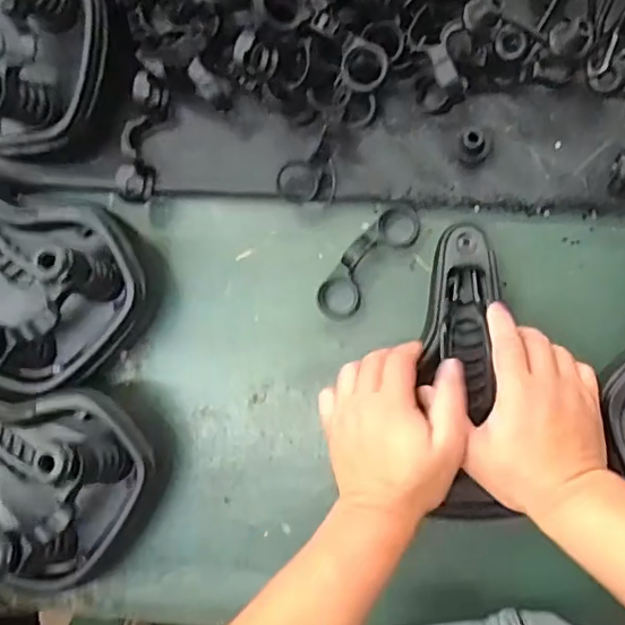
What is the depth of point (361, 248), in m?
0.576
